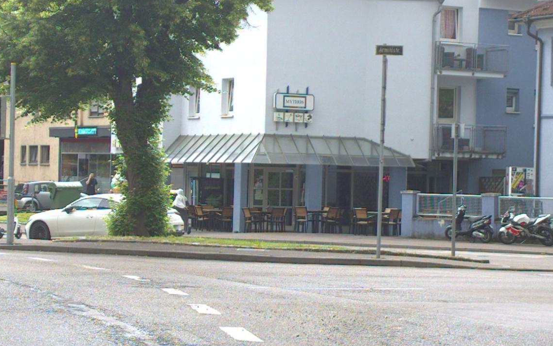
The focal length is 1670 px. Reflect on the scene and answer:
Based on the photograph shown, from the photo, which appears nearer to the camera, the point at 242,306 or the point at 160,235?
the point at 242,306

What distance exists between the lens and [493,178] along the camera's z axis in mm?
60752

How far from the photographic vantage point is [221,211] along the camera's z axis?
60.1m

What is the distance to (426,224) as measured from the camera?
172 ft

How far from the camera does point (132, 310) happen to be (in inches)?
736

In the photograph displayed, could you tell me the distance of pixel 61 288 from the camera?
71.4ft

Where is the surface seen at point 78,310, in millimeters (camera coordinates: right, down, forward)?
(-2234, 1536, 18730)

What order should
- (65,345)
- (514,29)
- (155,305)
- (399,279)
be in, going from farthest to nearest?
(514,29) → (399,279) → (155,305) → (65,345)

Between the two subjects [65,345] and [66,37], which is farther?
[66,37]

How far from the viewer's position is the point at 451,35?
58574 mm

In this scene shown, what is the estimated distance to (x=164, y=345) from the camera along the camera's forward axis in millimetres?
14975

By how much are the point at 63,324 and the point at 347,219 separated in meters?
38.9

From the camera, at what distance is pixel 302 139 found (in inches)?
2237

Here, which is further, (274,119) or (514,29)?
(514,29)

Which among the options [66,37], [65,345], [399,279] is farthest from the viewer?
[66,37]

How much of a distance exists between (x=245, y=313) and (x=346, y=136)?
39141 mm

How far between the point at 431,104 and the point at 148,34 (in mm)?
23411

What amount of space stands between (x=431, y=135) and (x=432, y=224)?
6.93 metres

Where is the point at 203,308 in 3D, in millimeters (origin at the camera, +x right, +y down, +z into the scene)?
(-846, 1546, 19174)

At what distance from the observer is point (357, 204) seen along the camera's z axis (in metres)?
60.8

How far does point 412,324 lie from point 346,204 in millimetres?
42286

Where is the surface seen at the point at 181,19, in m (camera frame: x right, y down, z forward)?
(-2.13, -3.41, 37.33)

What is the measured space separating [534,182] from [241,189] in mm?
13853
